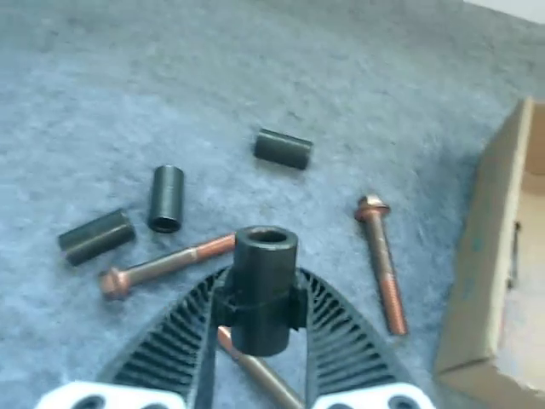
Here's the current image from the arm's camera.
Can u tell how long the dark round metal sleeve @ (167, 189) is
In metres, please. Roughly is fine. Tell me briefly. close to 0.04 m
how far away is the dark round metal sleeve @ (167, 189) from the camera in this shot
In metres, please. Roughly is fine. Tell me briefly. 0.21 m, roughly.
